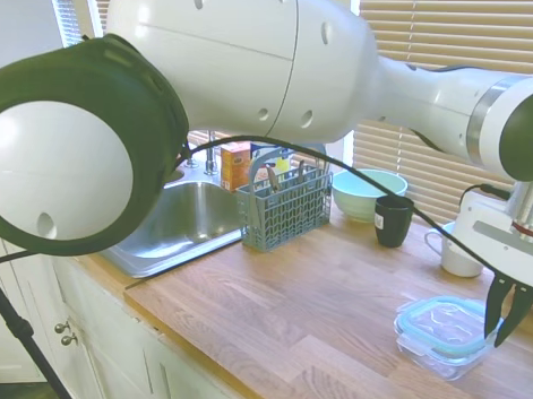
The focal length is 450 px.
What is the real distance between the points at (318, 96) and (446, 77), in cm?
23.6
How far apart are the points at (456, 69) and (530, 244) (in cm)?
21.4
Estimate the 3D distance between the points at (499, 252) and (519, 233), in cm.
3.4
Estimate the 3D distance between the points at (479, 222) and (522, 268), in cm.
7.6
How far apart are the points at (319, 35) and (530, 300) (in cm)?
40.7
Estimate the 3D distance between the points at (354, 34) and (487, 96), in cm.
18.0
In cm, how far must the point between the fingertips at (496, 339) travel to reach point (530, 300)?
8.2
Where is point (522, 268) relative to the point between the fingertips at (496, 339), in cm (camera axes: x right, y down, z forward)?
0.3, -9.5, -6.3
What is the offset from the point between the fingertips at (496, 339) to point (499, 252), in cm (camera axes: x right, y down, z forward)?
-1.6, -11.4, -4.5
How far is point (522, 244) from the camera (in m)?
0.52
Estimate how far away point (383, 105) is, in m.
0.45
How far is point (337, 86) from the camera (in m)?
0.30
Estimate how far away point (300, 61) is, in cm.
28.4
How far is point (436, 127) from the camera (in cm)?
48.1
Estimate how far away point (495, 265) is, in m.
0.55
